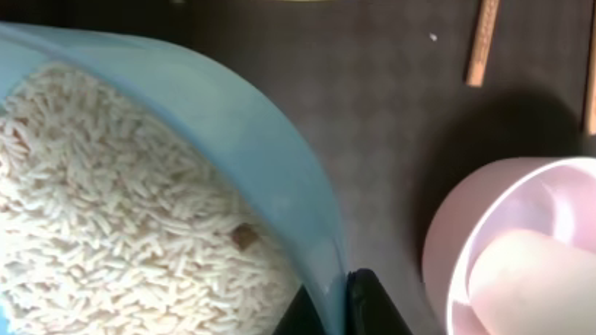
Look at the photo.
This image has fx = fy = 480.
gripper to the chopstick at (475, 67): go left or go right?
right
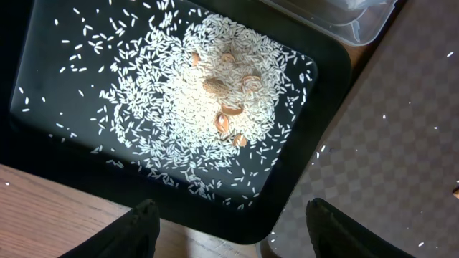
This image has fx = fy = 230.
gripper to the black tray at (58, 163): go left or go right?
left
